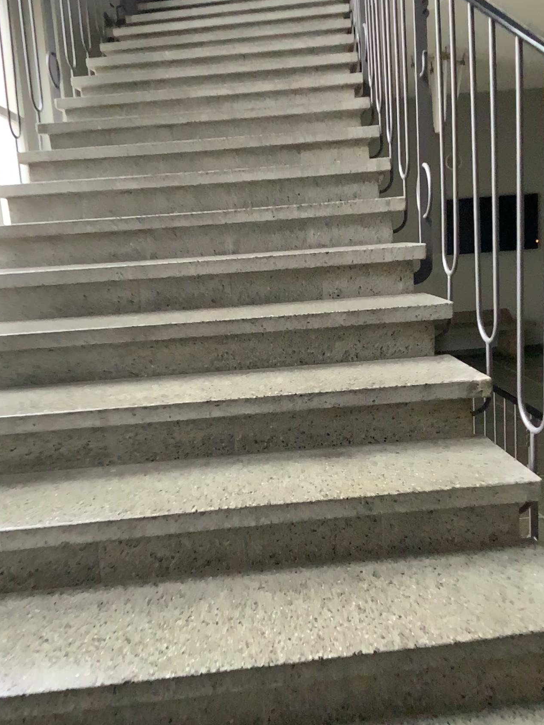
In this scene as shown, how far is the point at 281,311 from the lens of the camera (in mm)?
1986

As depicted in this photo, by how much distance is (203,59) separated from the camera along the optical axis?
161 inches

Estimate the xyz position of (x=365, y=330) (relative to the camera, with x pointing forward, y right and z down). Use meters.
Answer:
(2.01, 0.27, -0.09)

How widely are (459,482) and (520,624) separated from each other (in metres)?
0.33

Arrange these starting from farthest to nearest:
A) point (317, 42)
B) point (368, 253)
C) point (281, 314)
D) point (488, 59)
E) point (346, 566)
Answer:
point (317, 42)
point (368, 253)
point (281, 314)
point (488, 59)
point (346, 566)

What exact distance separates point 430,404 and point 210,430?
572 mm

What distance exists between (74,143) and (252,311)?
5.68 ft

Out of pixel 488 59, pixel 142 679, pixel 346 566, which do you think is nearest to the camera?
pixel 142 679

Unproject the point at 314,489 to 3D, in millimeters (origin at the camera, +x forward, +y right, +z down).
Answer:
(1502, 91, 274)

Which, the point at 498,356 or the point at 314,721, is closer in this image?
the point at 314,721

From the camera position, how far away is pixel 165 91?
3715mm

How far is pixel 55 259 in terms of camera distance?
8.09ft

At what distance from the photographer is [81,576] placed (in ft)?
4.81

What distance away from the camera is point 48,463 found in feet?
5.68

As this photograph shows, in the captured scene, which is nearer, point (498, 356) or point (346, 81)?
point (498, 356)

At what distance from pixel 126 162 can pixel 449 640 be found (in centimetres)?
247

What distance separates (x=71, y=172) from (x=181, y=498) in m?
1.94

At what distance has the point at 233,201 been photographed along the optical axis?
271 centimetres

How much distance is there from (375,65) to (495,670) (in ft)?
7.95

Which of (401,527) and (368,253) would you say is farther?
(368,253)

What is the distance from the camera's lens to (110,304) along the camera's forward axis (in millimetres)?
2261

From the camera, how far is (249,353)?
6.62 feet

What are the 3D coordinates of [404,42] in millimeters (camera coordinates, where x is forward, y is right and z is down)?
(2395, 465, -1122)
